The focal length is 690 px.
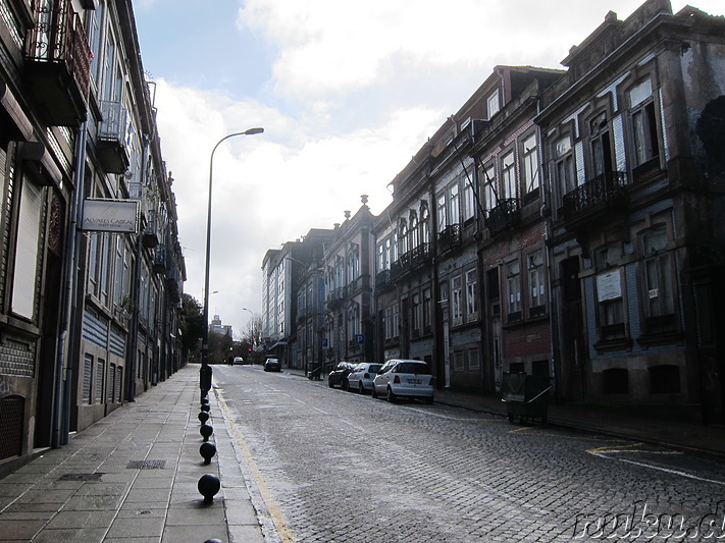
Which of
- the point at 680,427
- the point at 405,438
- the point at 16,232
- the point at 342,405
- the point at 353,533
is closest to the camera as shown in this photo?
the point at 353,533

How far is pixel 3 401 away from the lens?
8923 mm

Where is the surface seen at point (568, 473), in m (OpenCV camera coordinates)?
(3.00, 2.94, 10.17)

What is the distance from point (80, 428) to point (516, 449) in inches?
350

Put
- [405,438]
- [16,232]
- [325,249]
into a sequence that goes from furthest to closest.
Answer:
1. [325,249]
2. [405,438]
3. [16,232]

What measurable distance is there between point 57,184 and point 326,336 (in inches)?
2269

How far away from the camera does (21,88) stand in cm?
894

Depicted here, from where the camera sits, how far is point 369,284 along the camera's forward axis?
177ft

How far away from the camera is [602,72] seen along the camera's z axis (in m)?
22.1

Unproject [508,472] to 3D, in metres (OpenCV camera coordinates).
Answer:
(2.14, 2.95, 10.22)

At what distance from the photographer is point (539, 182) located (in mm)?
26425

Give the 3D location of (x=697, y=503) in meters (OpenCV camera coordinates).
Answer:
(3.87, 2.68, 8.07)

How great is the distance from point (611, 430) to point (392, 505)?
400 inches

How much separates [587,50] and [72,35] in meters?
18.4

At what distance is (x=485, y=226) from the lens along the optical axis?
31029mm

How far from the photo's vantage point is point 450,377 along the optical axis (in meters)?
34.7

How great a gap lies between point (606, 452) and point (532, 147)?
16887 mm

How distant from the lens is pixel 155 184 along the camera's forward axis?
3397cm

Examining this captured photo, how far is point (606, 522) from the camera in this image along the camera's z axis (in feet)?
23.4

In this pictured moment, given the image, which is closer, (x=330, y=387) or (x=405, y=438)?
(x=405, y=438)

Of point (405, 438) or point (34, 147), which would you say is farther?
point (405, 438)

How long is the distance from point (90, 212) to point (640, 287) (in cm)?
1499

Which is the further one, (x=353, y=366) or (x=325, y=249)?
(x=325, y=249)
